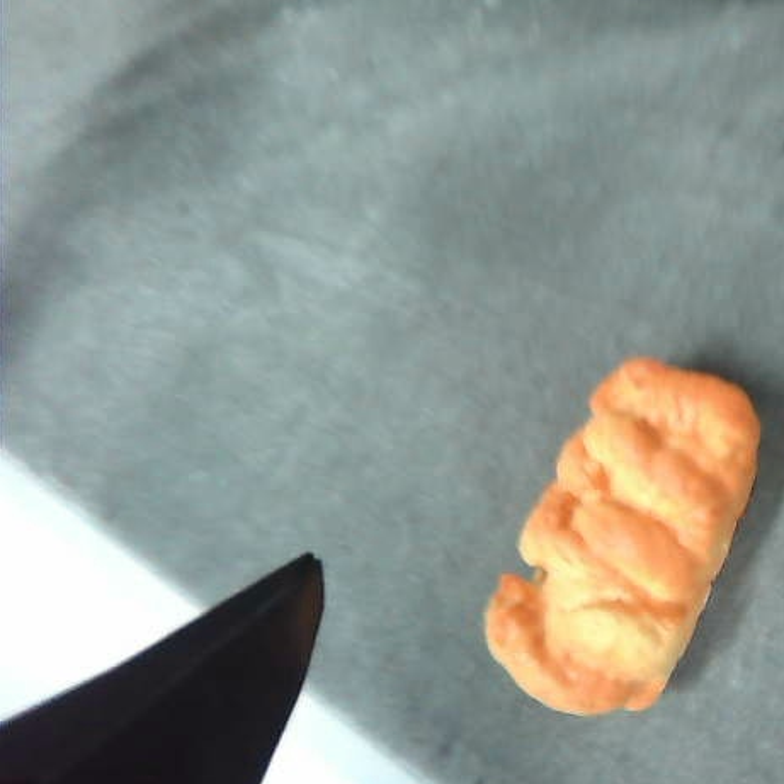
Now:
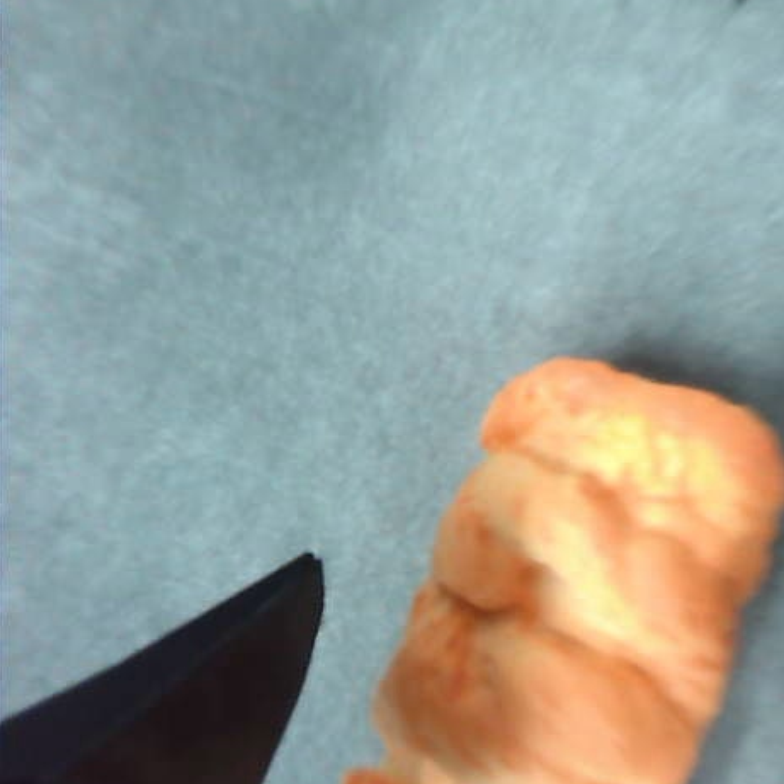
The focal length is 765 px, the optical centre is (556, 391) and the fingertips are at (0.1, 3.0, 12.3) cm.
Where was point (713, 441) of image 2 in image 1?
[711, 403]
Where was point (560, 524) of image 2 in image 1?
[619, 443]
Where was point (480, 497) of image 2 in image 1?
[584, 434]
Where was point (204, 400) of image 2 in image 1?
[448, 392]
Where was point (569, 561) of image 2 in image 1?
[624, 462]
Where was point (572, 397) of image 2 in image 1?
[638, 379]
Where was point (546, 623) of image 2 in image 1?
[612, 497]
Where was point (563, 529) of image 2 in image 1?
[621, 445]
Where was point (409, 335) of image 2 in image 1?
[564, 355]
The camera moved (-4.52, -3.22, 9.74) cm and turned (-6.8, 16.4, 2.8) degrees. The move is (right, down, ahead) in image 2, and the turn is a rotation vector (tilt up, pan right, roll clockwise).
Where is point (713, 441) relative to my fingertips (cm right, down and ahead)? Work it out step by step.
Same point in image 1: (711, 403)
Lens distortion: small
Corrected for the turn = (711, 403) rotated by (6.8, -16.4, -2.8) degrees = (488, 310)
Disparity in x = 488 - 713 = -225 px
Pixels from centre = 488 - 556 = -68 px
Depth = (focal length · move right - pixels from centre · move ahead) / disparity = (765 · (-4.52) - (-68) · 9.74) / (-225) = (-3457.8 - (-662.32)) / (-225) = -2795.48 / (-225) = 12.4 cm
Right of the camera = (x - centre x) · depth / focal length = (713 - 556) · 12.4 / 765 = 2.5 cm
Down from the camera = (y - centre y) · depth / focal length = (441 - 391) · 12.4 / 765 = 0.8 cm
Offset = (right, down, depth) - fingertips = (2.5, 0.8, 12.4) - (0.1, 3.0, 12.3) = (2.4, -2.2, 0.1) cm
Would closing now pinch that exact spot? no
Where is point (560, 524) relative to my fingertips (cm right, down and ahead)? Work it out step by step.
Same point in image 1: (619, 443)
Lens distortion: small
Corrected for the turn = (619, 443) rotated by (6.8, -16.4, -2.8) degrees = (398, 354)
Disparity in y = 354 - 524 = -170 px
Pixels from centre = 354 - 391 = -37 px
Depth = (focal length · move down - pixels from centre · move ahead) / disparity = (765 · (-3.22) - (-37) · 9.74) / (-170) = (-2463.3 - (-360.38)) / (-170) = -2102.92 / (-170) = 12.4 cm
Right of the camera = (x - centre x) · depth / focal length = (560 - 556) · 12.4 / 765 = 0.1 cm
Down from the camera = (y - centre y) · depth / focal length = (524 - 391) · 12.4 / 765 = 2.2 cm
Offset = (right, down, depth) - fingertips = (0.1, 2.2, 12.4) - (0.1, 3.0, 12.3) = (0.0, -0.8, 0.1) cm
Would closing now pinch that exact spot? yes
